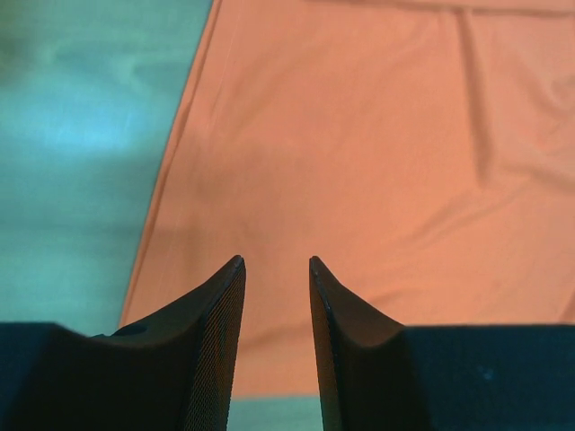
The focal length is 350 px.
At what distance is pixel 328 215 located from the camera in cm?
24.1

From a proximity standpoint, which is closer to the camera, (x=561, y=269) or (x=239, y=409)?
(x=239, y=409)

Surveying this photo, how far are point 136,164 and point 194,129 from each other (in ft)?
0.124

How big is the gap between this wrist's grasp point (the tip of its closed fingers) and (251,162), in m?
0.088

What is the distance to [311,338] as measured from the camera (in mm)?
252

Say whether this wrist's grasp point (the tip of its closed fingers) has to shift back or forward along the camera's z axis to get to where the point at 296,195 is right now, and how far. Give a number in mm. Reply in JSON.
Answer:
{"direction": "forward", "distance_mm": 81}

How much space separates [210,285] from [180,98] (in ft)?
0.430

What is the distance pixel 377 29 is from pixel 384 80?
3.3 cm

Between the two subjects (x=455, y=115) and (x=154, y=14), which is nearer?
(x=154, y=14)

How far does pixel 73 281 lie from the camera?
0.191 m

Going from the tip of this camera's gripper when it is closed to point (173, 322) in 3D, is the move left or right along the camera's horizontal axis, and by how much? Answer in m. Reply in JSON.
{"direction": "left", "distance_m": 0.020}

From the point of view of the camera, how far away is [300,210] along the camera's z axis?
23.3 cm

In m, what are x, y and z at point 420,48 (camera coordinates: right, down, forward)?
(0.092, -0.122, 0.247)

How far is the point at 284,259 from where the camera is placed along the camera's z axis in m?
0.234

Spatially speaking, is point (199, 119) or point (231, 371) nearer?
point (231, 371)

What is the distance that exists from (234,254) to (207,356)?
142 mm

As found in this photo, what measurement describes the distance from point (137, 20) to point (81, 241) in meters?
0.121

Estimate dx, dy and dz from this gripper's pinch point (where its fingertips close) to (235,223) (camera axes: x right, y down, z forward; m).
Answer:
(-0.027, -0.017, 0.070)

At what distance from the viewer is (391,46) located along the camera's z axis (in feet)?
0.783

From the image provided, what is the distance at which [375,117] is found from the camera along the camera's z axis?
24.3cm

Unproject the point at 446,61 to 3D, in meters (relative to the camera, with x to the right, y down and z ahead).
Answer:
(0.115, -0.117, 0.257)

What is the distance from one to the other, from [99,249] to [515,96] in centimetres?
32.9

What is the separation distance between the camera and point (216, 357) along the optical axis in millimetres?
90

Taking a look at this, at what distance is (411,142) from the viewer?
0.257 m

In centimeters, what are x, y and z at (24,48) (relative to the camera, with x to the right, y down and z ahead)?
(-12.8, -8.3, 16.8)

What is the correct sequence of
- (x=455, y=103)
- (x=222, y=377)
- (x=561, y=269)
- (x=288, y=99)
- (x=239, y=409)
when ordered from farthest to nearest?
(x=561, y=269), (x=455, y=103), (x=239, y=409), (x=288, y=99), (x=222, y=377)

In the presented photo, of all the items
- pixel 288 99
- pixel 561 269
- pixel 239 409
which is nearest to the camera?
pixel 288 99
